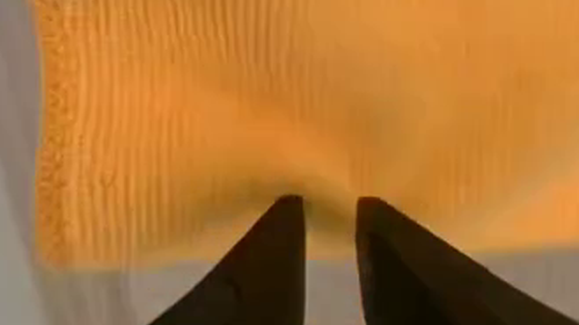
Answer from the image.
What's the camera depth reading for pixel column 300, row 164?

Pixel column 300, row 164 sits about 4.6 inches away.

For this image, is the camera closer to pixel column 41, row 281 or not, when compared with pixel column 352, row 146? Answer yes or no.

no

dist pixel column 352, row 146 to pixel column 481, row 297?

About 2.0 inches apart.

